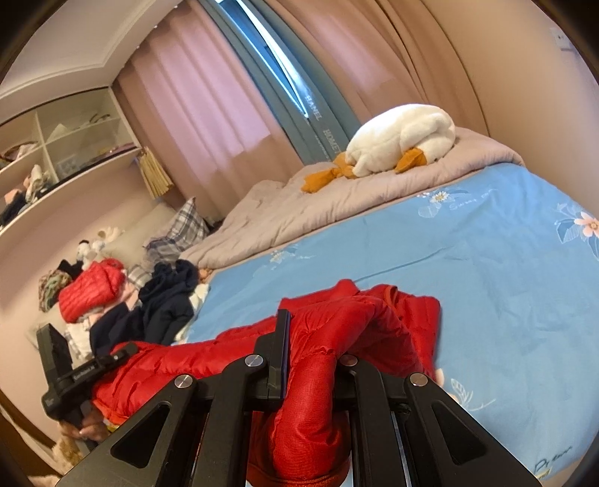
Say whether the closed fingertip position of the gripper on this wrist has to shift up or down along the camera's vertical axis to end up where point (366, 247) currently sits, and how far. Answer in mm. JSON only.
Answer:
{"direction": "up", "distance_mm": 63}

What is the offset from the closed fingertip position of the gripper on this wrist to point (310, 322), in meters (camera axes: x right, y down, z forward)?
(0.004, -0.007, -0.027)

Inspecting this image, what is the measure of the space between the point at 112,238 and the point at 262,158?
121.7 centimetres

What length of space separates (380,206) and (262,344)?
750 millimetres

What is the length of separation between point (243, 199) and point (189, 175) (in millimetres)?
577

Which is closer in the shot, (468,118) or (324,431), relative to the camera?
(324,431)

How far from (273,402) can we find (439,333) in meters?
0.333

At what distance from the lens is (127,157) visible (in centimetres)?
134.8

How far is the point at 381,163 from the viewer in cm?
81.0

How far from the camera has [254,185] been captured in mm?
1646

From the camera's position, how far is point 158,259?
1.097 m

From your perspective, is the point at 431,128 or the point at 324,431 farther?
the point at 431,128

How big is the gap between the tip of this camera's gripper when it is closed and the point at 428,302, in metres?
0.264

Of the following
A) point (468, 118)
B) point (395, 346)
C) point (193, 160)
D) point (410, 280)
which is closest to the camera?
point (395, 346)

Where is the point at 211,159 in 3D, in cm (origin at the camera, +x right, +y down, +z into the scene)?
(-66.9, -75.3, 156.8)

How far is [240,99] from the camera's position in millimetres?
1278

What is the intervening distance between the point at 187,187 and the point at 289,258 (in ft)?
4.671

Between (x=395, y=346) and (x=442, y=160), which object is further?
(x=442, y=160)

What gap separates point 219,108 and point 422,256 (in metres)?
1.611

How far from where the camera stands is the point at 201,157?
1564 mm

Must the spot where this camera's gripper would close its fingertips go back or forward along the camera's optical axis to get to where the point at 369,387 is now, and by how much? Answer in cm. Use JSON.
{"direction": "back", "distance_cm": 6.3}

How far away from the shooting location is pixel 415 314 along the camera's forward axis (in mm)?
290

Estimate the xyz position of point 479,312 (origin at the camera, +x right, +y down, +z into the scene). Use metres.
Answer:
(0.285, 0.088, 0.276)

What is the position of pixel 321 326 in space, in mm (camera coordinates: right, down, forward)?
(10, 30, 96)

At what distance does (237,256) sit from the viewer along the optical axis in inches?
39.72

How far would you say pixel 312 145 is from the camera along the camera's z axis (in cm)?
138.5

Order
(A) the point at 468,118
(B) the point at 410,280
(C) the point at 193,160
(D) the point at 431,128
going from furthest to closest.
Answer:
(C) the point at 193,160
(A) the point at 468,118
(D) the point at 431,128
(B) the point at 410,280
